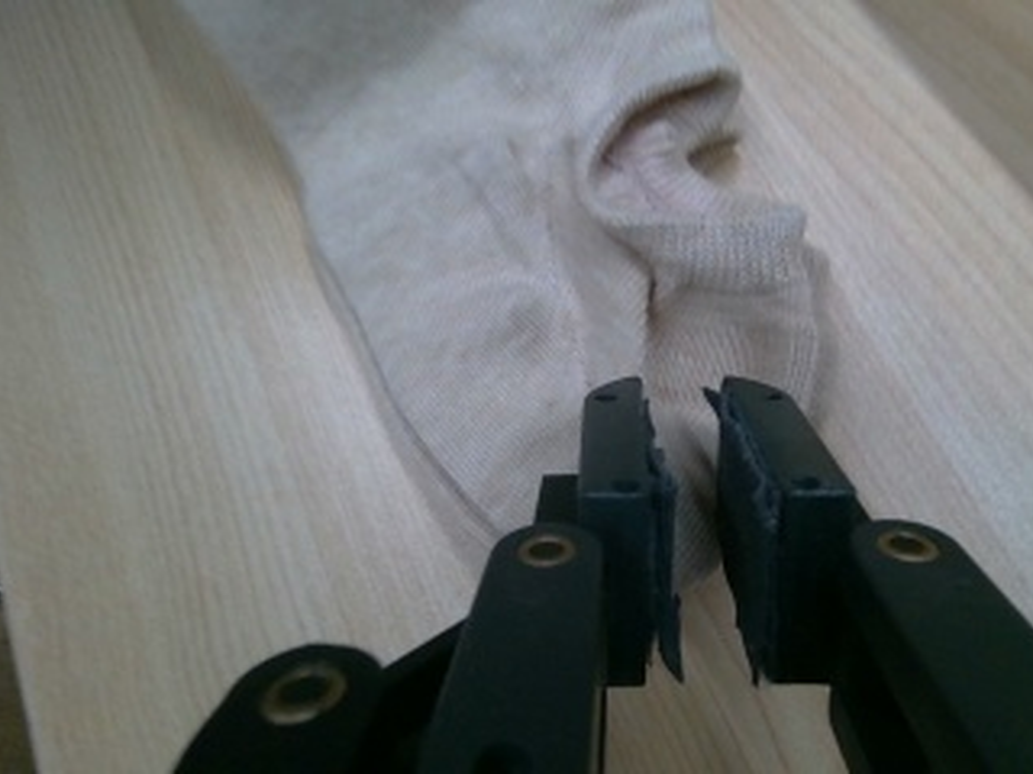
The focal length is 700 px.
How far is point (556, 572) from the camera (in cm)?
6.0
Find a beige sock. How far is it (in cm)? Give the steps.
Position in the image: (553, 266)
Edges: (363, 329), (689, 159)
Size in pixels = √((689 − 363)² + (329 − 159)²) = 368 px
Real size ≈ 6.6 cm
Depth = focal length × real size ÷ size in pixels = 700 × 6.6 ÷ 368 = 12.6 cm
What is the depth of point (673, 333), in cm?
11.6
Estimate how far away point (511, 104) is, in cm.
13.7
